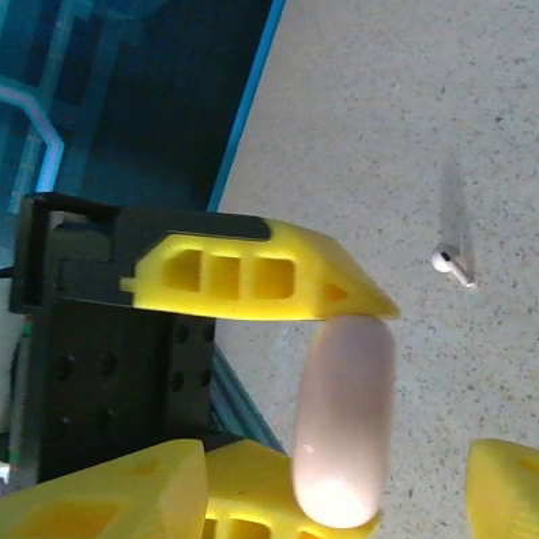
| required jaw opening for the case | 0.8 inches. |
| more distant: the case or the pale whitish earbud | The pale whitish earbud. |
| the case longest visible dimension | 1.8 inches. |
